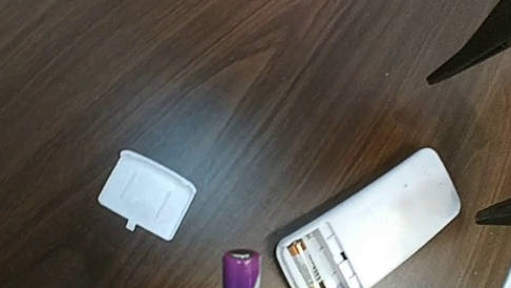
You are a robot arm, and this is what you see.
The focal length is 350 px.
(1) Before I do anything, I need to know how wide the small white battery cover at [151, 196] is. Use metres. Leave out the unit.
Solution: 0.048
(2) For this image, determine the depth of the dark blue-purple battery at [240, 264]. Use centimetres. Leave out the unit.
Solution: 8.8
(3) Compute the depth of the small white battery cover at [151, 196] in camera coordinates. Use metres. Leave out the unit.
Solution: 0.197
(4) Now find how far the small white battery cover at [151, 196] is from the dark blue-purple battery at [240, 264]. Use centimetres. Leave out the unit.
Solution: 12.0
